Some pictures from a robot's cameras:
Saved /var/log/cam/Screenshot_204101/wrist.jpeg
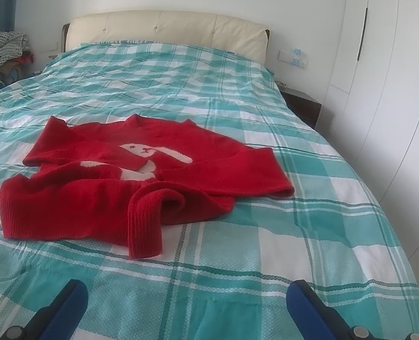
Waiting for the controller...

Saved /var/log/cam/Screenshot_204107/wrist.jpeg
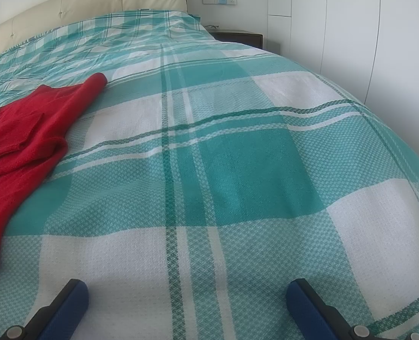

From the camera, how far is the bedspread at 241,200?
5.0 inches

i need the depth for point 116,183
5.8 inches

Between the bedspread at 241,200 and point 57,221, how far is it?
4.2 inches

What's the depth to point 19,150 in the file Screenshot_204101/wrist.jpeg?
16.0 inches

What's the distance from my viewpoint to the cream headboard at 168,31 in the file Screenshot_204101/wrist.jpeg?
60.0 inches

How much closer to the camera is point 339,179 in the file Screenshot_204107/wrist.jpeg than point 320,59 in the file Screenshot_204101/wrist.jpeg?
63.3 inches

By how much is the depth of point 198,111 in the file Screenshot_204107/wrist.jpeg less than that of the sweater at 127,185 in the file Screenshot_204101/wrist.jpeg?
3.6 inches

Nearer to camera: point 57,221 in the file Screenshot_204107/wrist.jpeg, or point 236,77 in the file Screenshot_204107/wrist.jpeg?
point 57,221 in the file Screenshot_204107/wrist.jpeg

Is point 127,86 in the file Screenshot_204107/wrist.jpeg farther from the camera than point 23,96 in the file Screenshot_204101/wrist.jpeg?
no

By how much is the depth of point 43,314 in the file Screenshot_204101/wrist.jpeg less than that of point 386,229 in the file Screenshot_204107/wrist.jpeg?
1.5 inches

